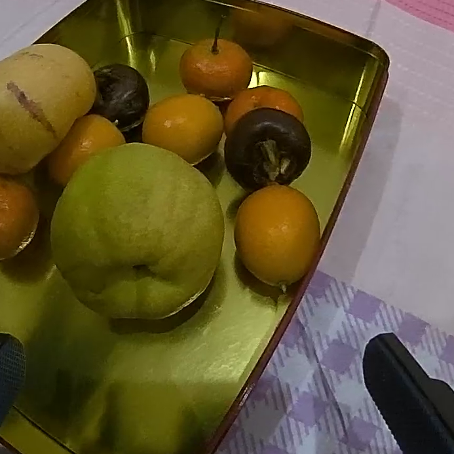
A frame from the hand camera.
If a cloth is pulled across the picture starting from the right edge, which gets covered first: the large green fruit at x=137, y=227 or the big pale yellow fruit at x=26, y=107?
the large green fruit
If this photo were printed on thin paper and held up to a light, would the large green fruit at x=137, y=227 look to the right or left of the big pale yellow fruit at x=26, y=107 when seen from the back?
left
